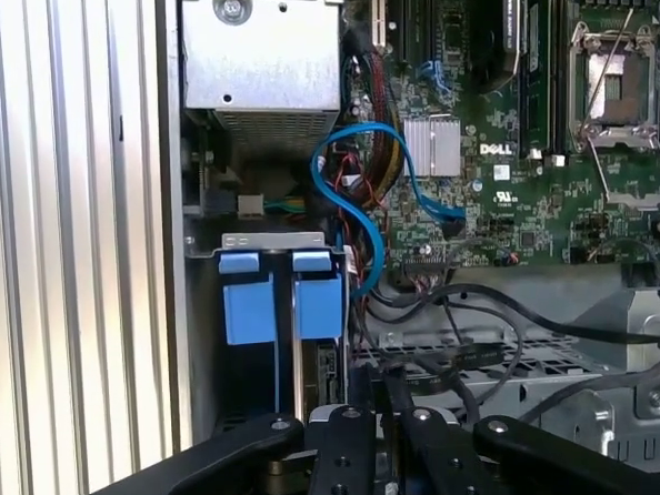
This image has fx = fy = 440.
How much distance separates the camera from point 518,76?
33.5 centimetres, roughly.
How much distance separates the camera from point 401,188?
33.2 centimetres, roughly.
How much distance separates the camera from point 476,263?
34.3 centimetres, roughly.
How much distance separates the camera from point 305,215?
27.1 centimetres, roughly.
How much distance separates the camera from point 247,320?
18.9 centimetres, roughly.
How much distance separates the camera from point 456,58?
33.1 centimetres, roughly.
